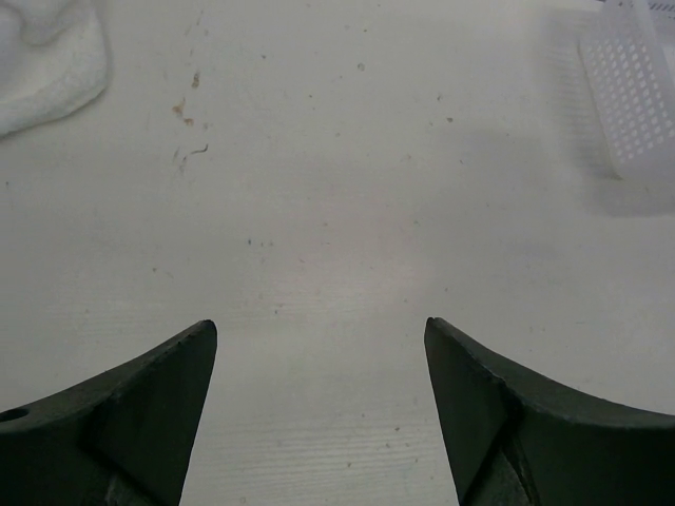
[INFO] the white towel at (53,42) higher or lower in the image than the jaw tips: Higher
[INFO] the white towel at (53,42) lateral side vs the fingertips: Left
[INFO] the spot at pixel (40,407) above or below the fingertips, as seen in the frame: Below
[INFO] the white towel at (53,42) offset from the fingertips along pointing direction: 26 centimetres
